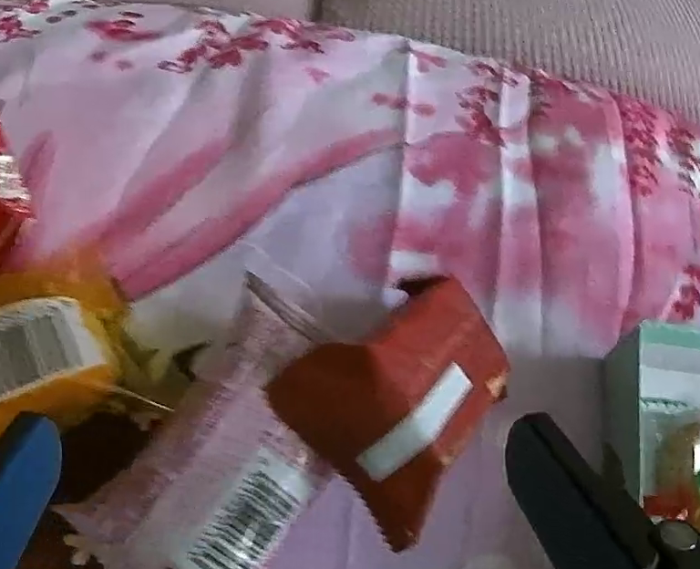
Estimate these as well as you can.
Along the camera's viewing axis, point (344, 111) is ten inches out.
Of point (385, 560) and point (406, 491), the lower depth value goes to point (406, 491).
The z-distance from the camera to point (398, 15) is fourteen inches.
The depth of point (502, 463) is seven inches.
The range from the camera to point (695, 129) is twelve inches.
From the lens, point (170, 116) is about nine inches away.
